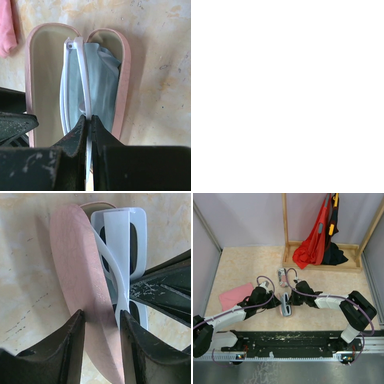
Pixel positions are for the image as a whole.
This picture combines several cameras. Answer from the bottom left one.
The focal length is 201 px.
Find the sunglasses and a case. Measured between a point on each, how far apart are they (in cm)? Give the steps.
Sunglasses: at (120, 233), depth ≈ 15.1 cm
Case: at (81, 279), depth ≈ 13.7 cm
Gap in the image plane ≈ 4.5 cm
Depth gap = 15.1 - 13.7 = 1.4 cm
Straight-line distance = √(gap in the image plane² + depth gap²) = √(4.5² + 1.4²) = 4.7 cm
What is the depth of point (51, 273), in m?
0.19
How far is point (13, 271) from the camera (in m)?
0.17
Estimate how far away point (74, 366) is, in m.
0.09
